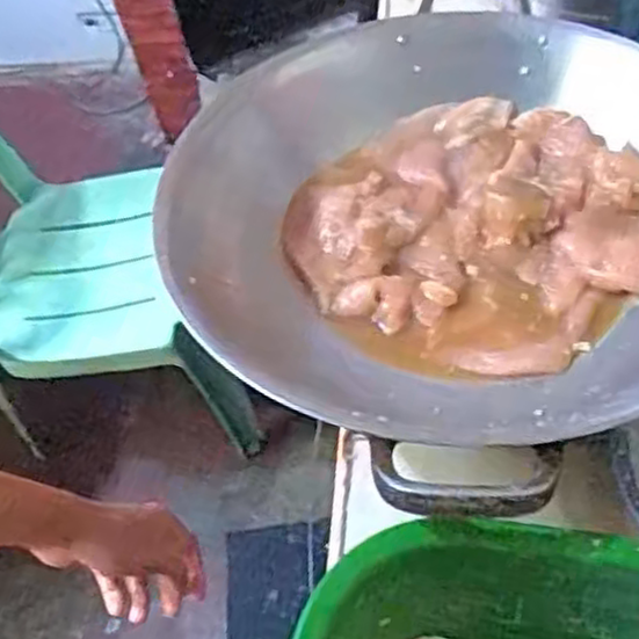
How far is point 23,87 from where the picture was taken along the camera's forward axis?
2.156 meters

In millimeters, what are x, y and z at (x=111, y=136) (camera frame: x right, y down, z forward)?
(-523, -469, 2162)

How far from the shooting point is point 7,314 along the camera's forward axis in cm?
134.2

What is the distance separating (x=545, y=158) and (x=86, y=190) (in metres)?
0.946

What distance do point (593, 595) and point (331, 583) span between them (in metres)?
0.145

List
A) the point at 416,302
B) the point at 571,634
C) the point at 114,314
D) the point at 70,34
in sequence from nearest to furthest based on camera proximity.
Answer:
1. the point at 571,634
2. the point at 416,302
3. the point at 114,314
4. the point at 70,34

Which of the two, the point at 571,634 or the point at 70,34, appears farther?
the point at 70,34

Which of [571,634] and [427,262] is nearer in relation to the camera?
[571,634]

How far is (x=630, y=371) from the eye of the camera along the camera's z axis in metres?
0.534

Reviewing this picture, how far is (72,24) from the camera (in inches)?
79.56

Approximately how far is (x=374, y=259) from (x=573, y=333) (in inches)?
6.54

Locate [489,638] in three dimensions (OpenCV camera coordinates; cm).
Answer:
(10.5, 19.5, 50.0)

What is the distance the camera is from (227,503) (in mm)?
1477

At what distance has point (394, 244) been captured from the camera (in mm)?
654

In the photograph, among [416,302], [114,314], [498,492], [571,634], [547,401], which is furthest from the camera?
[114,314]

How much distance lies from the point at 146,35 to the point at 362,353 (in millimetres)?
1395

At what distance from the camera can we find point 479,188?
66.2 cm

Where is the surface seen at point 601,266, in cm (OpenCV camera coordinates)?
(21.7, -4.1, 61.1)

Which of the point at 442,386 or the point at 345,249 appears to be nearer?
the point at 442,386

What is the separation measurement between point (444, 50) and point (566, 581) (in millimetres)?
474

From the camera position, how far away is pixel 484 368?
23.44 inches

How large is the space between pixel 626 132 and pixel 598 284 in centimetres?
14.9

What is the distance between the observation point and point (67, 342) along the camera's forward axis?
128.8cm
